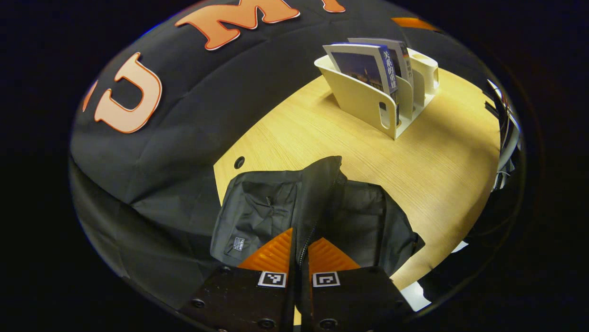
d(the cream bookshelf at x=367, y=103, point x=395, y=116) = 78mm
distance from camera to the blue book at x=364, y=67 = 226mm
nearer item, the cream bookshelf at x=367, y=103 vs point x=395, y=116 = point x=395, y=116
